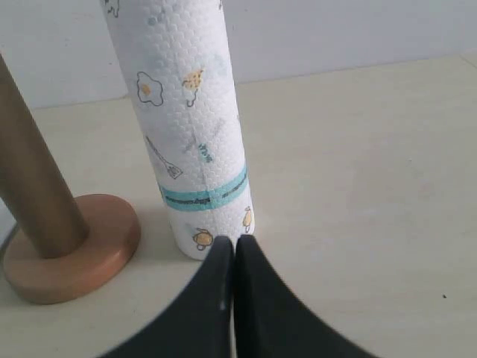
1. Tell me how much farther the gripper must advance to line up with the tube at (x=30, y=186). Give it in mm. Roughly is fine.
185mm.
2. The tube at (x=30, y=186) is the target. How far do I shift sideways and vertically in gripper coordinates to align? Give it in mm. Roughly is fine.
171mm to the left; 55mm down.
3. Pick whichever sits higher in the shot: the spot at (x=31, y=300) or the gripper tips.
The gripper tips.
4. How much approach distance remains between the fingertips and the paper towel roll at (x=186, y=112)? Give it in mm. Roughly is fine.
158mm.
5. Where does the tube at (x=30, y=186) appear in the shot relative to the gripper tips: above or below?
Above.
